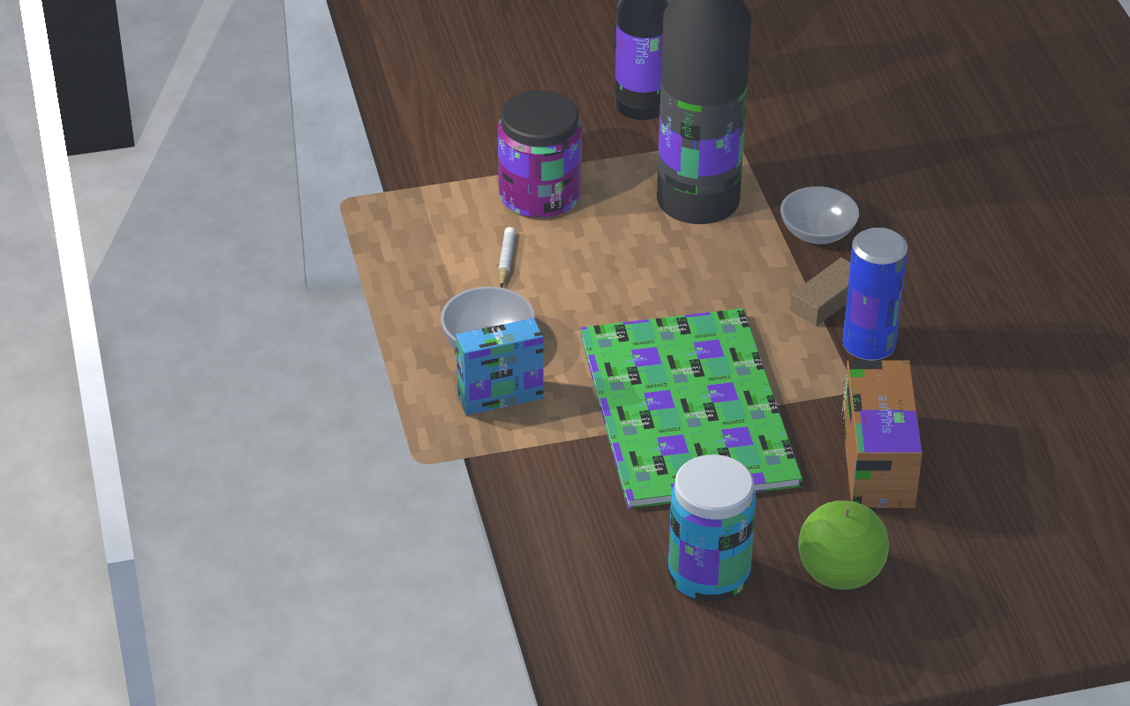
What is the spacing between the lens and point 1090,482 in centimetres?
253.7

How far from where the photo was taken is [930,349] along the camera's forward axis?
2672 mm

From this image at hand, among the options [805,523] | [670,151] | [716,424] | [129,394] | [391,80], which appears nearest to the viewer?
[805,523]

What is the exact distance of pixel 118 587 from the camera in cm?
199.9

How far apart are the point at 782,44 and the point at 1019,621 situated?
2.909 feet

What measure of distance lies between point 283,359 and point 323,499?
285 millimetres

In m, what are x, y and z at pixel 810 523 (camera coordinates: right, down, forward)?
(0.220, 0.153, 2.409)

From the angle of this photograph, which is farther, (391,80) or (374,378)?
(374,378)

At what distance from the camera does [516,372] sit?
2.58 m

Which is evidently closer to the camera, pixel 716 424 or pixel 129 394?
pixel 716 424

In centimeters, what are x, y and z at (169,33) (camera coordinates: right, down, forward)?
(-64.4, -52.1, 438.0)

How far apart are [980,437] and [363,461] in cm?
126.9

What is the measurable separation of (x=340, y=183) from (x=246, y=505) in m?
0.50

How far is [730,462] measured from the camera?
7.816ft

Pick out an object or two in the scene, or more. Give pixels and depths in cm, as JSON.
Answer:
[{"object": "box", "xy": [822, 293], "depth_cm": 269.7}]

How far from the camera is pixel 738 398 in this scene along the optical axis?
2602 mm

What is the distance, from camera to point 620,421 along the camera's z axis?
2.58 metres

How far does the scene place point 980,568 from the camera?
2455 millimetres
